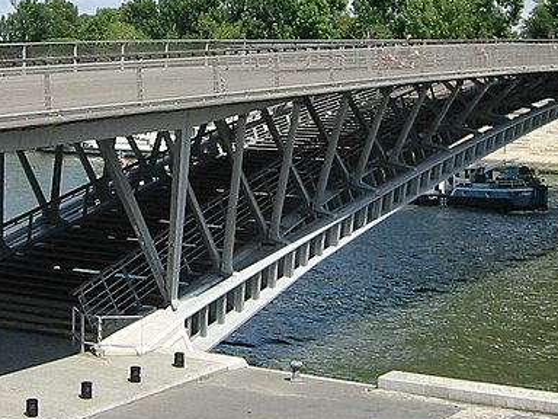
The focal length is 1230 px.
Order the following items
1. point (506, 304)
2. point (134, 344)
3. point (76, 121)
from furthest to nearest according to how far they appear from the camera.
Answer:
point (506, 304)
point (134, 344)
point (76, 121)

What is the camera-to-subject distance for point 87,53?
31.7 m

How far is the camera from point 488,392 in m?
22.4

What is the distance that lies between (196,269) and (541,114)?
23.1 m

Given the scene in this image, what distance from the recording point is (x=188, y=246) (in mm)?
30294

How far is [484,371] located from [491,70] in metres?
11.3

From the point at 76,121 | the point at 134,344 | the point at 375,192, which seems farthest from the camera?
the point at 375,192

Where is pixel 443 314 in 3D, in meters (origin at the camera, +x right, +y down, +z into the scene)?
(5.34, 3.41, 40.95)

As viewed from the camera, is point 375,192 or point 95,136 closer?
point 95,136

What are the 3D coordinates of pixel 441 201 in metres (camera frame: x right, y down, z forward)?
(9.29, -0.49, 71.88)

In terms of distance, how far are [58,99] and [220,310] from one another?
8026mm

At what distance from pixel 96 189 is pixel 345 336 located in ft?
28.9

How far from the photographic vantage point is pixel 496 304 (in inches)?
1697

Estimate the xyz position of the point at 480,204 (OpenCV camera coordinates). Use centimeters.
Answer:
(1127, -32, 7035)

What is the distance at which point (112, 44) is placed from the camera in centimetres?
3250

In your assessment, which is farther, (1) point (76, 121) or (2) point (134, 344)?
(2) point (134, 344)

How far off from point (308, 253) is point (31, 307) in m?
8.39

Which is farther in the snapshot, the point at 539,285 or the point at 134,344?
the point at 539,285

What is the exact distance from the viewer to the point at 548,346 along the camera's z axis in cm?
3707

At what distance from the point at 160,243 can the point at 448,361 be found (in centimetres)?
893

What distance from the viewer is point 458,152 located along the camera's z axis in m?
41.1

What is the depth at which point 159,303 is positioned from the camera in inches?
1108

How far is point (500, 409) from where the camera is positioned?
22047 millimetres
